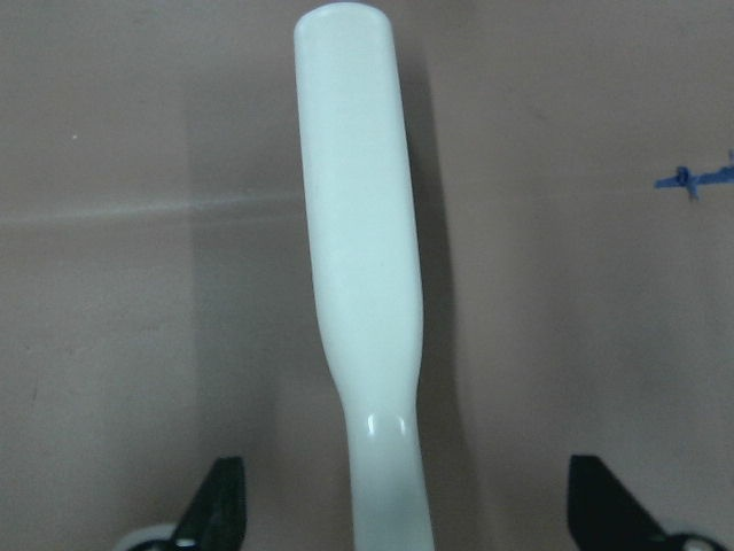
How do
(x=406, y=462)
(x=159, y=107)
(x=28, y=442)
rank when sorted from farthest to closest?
(x=159, y=107) > (x=28, y=442) > (x=406, y=462)

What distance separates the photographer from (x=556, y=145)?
0.255 meters

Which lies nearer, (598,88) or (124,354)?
(124,354)

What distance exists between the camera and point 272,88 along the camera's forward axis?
259 millimetres

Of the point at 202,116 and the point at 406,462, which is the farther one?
the point at 202,116

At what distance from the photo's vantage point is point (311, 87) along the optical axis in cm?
19.8

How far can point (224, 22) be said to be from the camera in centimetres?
26.6

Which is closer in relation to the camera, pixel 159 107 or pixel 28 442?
pixel 28 442

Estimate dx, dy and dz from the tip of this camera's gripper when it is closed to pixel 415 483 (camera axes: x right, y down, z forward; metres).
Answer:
(0.002, 0.008, 0.009)

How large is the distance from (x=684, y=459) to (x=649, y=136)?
150 mm

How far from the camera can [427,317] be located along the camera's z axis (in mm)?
240

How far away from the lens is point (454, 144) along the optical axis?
255 millimetres

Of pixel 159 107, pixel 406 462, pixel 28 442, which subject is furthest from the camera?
pixel 159 107

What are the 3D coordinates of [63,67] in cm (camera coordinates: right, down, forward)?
(-15.1, -10.3, 26.1)

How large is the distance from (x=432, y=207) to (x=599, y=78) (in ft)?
0.350

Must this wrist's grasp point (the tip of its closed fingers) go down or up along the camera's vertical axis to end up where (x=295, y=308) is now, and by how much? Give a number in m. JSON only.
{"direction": "up", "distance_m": 0.044}

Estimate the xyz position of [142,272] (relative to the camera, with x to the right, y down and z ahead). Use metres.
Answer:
(-0.103, -0.002, 0.242)

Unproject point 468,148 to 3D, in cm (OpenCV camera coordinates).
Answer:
(4.7, -6.2, 25.4)

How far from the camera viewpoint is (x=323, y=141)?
0.193m

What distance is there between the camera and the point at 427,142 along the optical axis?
25.5 centimetres

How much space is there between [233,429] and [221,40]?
0.614ft

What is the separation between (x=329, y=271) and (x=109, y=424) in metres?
0.127

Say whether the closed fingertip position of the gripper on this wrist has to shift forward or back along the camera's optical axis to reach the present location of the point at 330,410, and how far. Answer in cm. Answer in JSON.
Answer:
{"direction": "forward", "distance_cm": 7.2}

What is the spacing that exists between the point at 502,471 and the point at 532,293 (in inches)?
3.11

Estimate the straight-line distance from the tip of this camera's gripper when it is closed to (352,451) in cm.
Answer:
2.2

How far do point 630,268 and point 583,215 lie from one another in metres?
0.032

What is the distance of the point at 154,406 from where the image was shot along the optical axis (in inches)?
9.11
